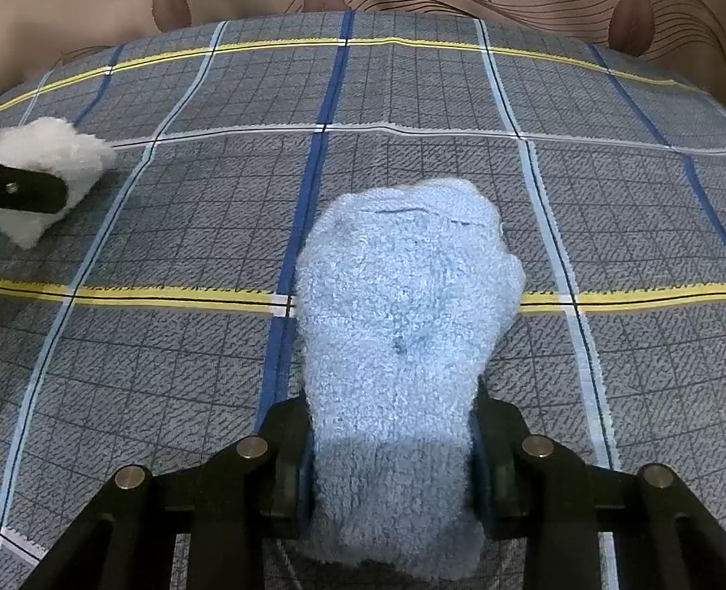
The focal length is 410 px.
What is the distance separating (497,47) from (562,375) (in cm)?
25.2

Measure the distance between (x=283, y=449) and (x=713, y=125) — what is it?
33.6 cm

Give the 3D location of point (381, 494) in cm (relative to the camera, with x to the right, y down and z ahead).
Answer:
(0.3, 4.0, 7.6)

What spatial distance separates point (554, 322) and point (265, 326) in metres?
0.100

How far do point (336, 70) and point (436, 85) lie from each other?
6.8 cm

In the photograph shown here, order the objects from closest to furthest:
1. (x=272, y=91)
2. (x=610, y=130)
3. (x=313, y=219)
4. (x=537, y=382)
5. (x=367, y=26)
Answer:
(x=537, y=382) → (x=313, y=219) → (x=610, y=130) → (x=272, y=91) → (x=367, y=26)

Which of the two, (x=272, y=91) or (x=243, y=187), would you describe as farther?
(x=272, y=91)

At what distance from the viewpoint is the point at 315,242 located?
11.8 cm

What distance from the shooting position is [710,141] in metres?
0.190

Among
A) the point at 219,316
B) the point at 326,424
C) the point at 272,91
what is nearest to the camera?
the point at 326,424

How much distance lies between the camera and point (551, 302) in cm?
13.8

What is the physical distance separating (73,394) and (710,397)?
0.763 ft

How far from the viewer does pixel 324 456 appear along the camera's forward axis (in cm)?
8.2

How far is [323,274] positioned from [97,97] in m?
0.299

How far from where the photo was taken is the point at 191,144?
0.673 feet

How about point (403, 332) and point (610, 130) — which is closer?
point (403, 332)

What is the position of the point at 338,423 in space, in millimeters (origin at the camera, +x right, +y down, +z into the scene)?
(-6, 28, 85)

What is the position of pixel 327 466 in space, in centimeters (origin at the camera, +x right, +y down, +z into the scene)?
(-0.8, 3.6, 8.1)

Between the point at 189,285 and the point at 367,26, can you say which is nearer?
the point at 189,285

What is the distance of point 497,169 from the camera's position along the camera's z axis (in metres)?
0.181

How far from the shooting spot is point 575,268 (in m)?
0.145

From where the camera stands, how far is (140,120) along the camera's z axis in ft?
0.750

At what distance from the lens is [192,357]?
0.132 metres
